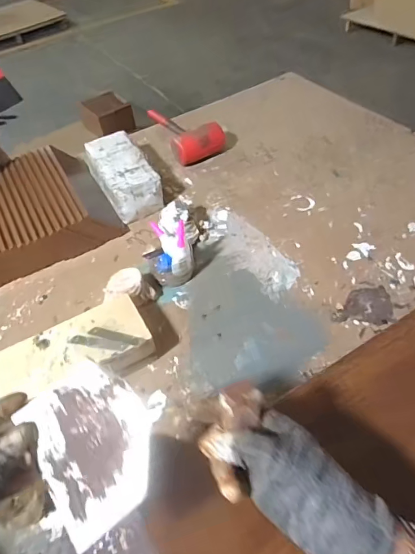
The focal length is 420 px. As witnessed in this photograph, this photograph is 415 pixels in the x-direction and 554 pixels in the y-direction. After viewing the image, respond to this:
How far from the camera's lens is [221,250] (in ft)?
2.928

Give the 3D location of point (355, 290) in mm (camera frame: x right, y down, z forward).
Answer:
(274, 24, 808)

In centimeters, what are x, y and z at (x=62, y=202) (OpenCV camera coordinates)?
(-31.1, -16.1, 86.6)

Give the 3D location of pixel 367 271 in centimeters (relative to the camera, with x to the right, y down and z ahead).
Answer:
(30.7, -1.3, 84.0)

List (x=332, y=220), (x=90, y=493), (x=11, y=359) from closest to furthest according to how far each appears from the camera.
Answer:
1. (x=90, y=493)
2. (x=11, y=359)
3. (x=332, y=220)

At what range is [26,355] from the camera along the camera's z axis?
65.7cm

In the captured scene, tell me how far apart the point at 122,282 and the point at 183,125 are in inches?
25.55

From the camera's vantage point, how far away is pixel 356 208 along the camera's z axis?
37.55 inches

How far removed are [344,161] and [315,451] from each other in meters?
0.885

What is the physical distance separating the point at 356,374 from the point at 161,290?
0.417 metres

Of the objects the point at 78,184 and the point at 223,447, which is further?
the point at 78,184

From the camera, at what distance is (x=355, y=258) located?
86.4 centimetres

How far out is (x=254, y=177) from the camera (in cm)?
104.1

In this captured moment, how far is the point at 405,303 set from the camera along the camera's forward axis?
78.2cm

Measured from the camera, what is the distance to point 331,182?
101.8cm

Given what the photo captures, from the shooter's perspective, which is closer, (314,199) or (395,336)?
(395,336)

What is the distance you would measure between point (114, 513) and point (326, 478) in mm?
160

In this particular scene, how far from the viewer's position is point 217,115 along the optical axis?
4.036ft

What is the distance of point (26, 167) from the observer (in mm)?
936

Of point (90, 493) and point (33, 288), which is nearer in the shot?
point (90, 493)

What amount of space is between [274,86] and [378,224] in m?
0.622

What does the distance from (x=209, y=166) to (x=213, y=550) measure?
34.49 inches

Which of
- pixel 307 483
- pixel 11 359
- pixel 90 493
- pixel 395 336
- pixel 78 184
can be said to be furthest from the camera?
pixel 78 184
